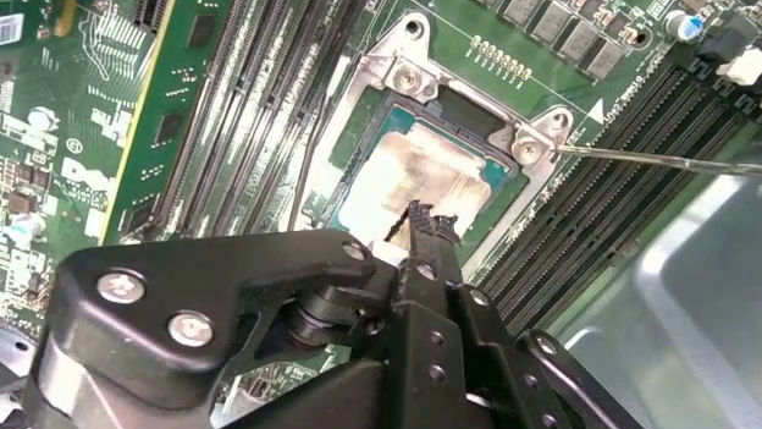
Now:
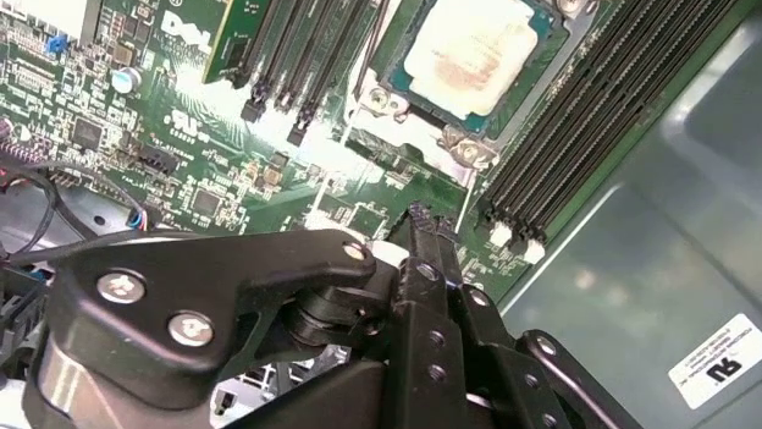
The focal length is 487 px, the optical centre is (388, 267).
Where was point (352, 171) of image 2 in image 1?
hidden
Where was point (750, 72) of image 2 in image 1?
[732, 232]
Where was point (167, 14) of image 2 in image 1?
[67, 160]
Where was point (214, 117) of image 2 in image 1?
hidden
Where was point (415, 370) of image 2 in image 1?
on the gripper
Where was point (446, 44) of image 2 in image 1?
[385, 197]
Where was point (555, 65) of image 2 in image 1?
[514, 209]
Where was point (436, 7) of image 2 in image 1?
[373, 156]
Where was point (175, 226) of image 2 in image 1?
hidden
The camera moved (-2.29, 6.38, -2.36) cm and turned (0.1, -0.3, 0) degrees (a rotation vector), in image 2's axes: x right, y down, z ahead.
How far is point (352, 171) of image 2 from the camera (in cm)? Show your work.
Match in image 1: hidden, so can't triangulate
Depth by eye ≈ 22.9 cm
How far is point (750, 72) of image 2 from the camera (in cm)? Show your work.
Match in image 1: (732, 232)
Lens distortion: small
Corrected for the turn = (732, 232) rotated by (-0.1, 0.3, 0) degrees = (736, 233)
Disparity in y = 233 - 72 = 161 px
Pixels from centre = 233 - 267 = -34 px
Depth = (focal length · move down - pixels from centre · move ahead) / disparity = (487 · 6.38 - (-34) · (-2.36)) / 161 = (3107.06 - 80.24) / 161 = 3026.82 / 161 = 18.8 cm
